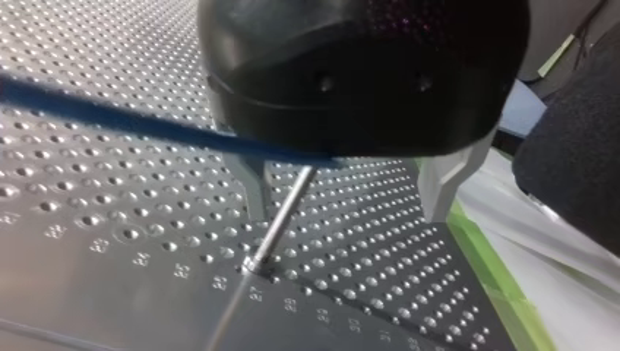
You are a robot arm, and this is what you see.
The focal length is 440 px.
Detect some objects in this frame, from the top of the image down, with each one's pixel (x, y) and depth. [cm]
1. green tape: [552, 60]; 122.9 cm
2. metal rod: [306, 176]; 22.6 cm
3. perforated metal board: [108, 240]; 21.9 cm
4. green tape: [521, 319]; 35.2 cm

